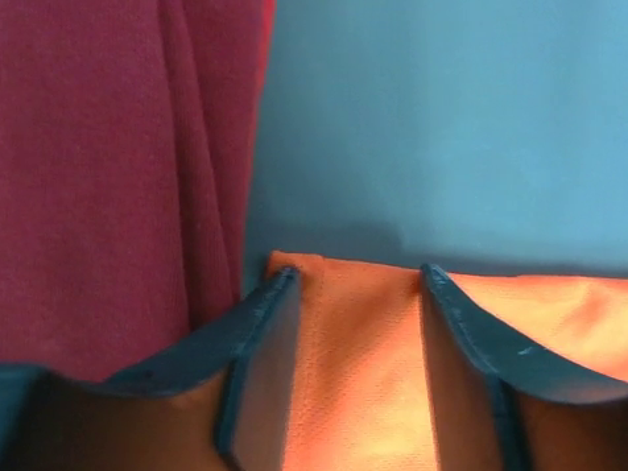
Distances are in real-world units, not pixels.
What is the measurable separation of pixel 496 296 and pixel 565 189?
4.1 centimetres

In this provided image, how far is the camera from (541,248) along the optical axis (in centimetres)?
16.3

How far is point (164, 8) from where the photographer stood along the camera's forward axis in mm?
104

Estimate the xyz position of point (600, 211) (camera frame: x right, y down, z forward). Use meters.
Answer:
(0.095, -0.008, 0.162)

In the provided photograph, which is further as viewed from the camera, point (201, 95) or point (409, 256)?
point (409, 256)

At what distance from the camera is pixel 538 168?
155mm

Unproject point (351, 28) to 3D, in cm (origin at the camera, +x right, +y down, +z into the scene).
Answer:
(1.0, -5.6, 13.7)

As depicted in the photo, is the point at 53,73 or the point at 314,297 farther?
the point at 314,297

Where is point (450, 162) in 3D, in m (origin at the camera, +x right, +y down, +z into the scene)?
(0.041, -0.022, 0.151)

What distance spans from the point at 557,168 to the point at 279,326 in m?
0.104

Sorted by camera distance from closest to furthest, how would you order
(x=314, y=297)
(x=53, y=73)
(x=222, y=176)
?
(x=53, y=73), (x=222, y=176), (x=314, y=297)

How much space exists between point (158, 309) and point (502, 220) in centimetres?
10.4

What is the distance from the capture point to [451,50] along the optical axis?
5.58 inches

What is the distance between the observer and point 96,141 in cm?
10.5

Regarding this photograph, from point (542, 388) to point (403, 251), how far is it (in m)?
0.095

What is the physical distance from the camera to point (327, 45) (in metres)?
0.138

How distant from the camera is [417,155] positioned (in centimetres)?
14.9

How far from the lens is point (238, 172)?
12.4 centimetres

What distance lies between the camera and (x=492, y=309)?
159 millimetres

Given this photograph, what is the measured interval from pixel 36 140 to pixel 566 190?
5.74 inches

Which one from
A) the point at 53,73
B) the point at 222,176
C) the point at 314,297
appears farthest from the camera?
the point at 314,297

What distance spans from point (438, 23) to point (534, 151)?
1.94 inches
